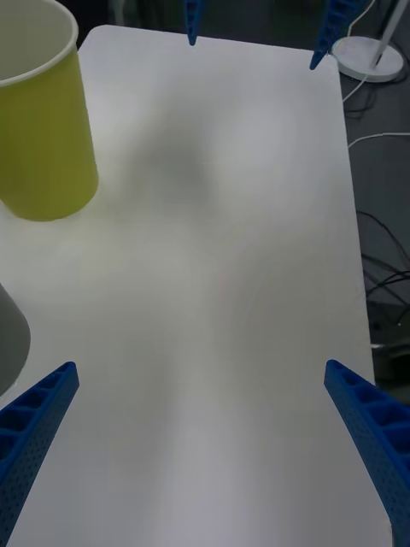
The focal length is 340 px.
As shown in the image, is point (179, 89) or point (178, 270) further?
point (179, 89)

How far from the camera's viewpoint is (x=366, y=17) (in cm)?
244.5

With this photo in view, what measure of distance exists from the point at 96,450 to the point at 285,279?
1.081 ft

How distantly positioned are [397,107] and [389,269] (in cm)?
113.7

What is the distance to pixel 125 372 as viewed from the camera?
417mm

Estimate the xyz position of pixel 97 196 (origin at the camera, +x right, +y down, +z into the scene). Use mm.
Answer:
(-175, -131, 554)

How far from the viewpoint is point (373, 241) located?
1.45m

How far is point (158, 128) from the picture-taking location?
644 mm

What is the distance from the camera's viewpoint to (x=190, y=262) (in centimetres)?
50.0

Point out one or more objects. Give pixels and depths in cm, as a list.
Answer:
- green bin (43, 129): 38.8 cm

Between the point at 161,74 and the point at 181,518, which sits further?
the point at 161,74

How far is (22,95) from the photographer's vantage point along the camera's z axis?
340mm

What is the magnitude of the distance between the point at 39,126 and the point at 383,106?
2.12 m

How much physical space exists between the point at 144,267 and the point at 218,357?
0.17m

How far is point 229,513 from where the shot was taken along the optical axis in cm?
35.0

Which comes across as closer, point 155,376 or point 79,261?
point 155,376

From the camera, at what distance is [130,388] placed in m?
0.41

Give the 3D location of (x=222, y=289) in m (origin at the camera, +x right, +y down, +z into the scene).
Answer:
(0.027, 0.020, 0.482)
